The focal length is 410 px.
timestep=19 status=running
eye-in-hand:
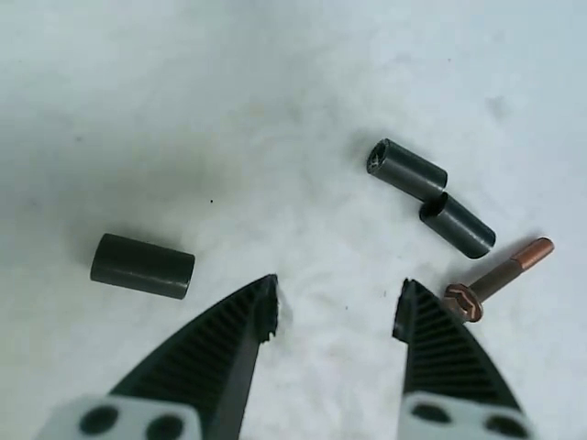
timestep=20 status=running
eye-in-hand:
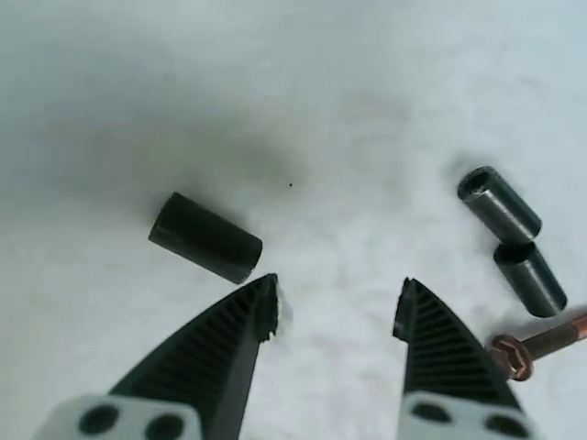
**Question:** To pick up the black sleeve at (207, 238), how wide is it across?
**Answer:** Around 1.7 centimetres.

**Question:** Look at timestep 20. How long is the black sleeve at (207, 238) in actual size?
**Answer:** Around 3.3 centimetres.

